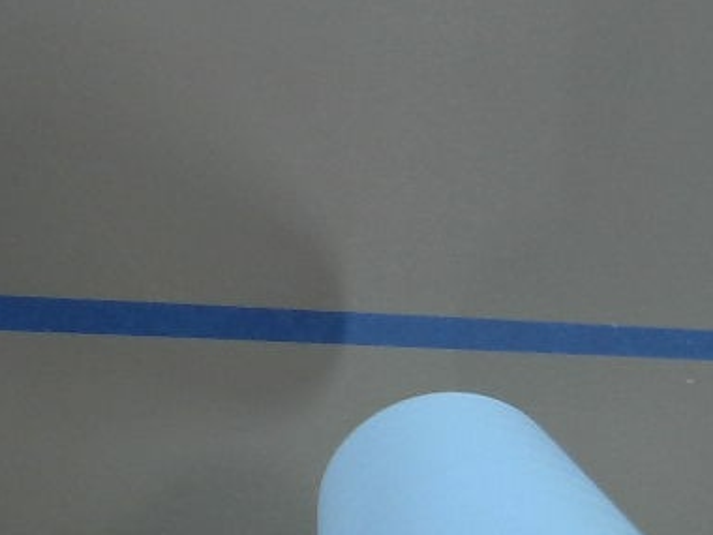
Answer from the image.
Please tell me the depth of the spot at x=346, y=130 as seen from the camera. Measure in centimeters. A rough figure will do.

about 25 centimeters

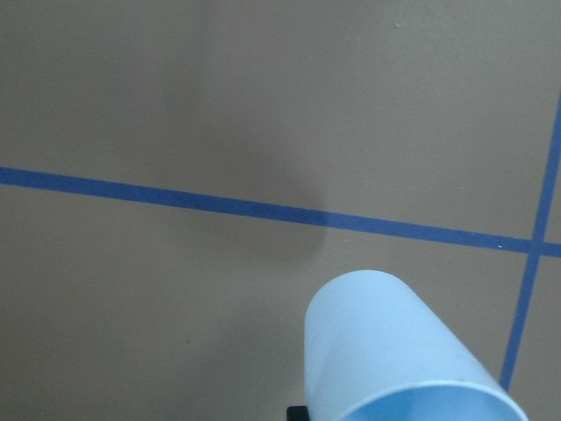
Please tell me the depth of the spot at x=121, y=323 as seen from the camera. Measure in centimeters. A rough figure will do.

about 26 centimeters

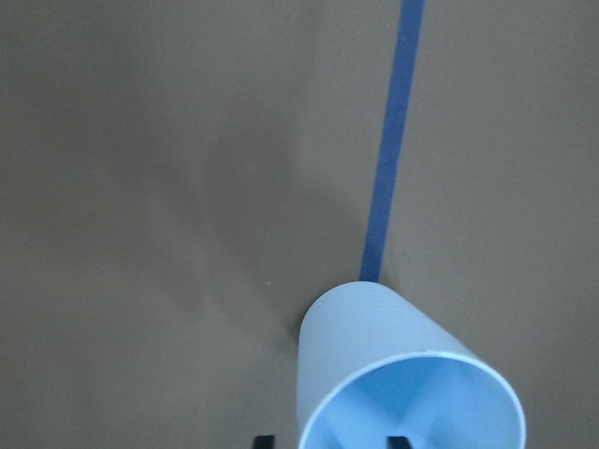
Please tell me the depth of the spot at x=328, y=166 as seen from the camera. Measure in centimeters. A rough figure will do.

about 20 centimeters

